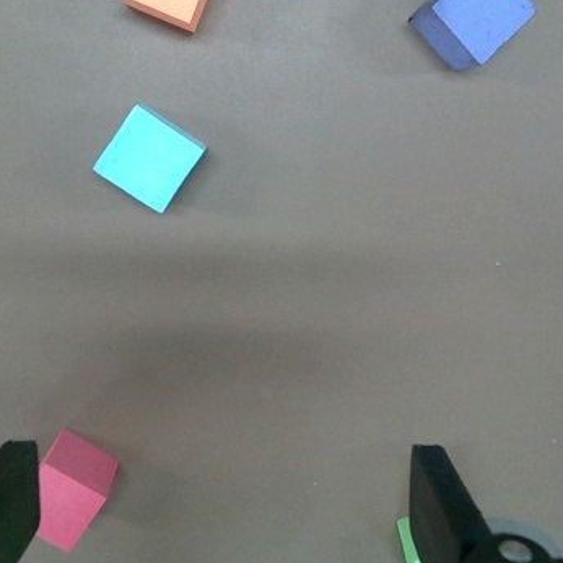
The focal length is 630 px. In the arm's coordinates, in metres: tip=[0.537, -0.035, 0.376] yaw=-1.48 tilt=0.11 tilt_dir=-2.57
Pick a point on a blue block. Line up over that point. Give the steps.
Blue block: pixel (148, 160)
Where the gripper would land: (232, 210)
Offset right in the image ≈ -0.061 m
Offset up in the image ≈ 0.050 m
Image right, in the arm's axes = (cos(yaw), sin(yaw)) = (cos(-1.48), sin(-1.48)) = (0.091, -0.996)
Image up, in the arm's axes = (-sin(yaw), cos(yaw)) = (0.996, 0.091)
Move = offset right × image right + offset up × image up = -0.061 × (0.091, -0.996) + 0.050 × (0.996, 0.091) = (0.044, 0.065) m
Target = tip + move = (0.537, -0.035) + (0.044, 0.065) = (0.581, 0.030) m
Length of the move = √(0.044² + 0.065²) = 0.078 m
Lined up before the move (within 0.02 m)? 0.078 ≥ 0.02, so no
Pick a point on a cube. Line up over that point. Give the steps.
Cube: pixel (480, 8)
Where the gripper would land: (232, 210)
Offset right in the image ≈ 0.189 m
Offset up in the image ≈ 0.157 m
Image right, in the arm's axes = (cos(yaw), sin(yaw)) = (cos(-1.48), sin(-1.48)) = (0.091, -0.996)
Image up, in the arm's axes = (-sin(yaw), cos(yaw)) = (0.996, 0.091)
Move = offset right × image right + offset up × image up = 0.189 × (0.091, -0.996) + 0.157 × (0.996, 0.091) = (0.174, -0.174) m
Target = tip + move = (0.537, -0.035) + (0.174, -0.174) = (0.711, -0.209) m
Length of the move = √(0.174² + (-0.174)²) = 0.246 m
Lined up before the move (within 0.02 m)? 0.246 ≥ 0.02, so no
